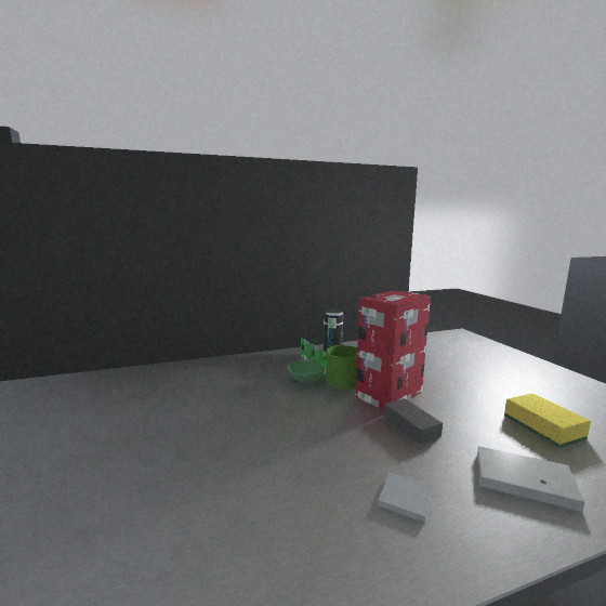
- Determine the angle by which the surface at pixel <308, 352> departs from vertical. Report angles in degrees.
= 0
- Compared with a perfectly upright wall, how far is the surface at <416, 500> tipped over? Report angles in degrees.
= 90
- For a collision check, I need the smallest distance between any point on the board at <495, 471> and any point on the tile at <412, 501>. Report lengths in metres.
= 0.08
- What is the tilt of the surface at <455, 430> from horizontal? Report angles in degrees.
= 0
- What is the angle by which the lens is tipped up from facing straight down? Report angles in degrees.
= 77
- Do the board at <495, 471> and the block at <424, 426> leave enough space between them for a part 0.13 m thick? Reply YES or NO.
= NO
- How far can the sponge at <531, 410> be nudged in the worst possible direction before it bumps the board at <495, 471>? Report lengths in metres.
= 0.07
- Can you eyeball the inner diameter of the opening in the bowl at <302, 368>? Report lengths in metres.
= 0.09
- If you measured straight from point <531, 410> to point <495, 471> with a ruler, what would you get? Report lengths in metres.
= 0.20
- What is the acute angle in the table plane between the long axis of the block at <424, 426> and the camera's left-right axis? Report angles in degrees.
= 64
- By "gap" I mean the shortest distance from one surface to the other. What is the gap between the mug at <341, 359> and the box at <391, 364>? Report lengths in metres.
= 0.03
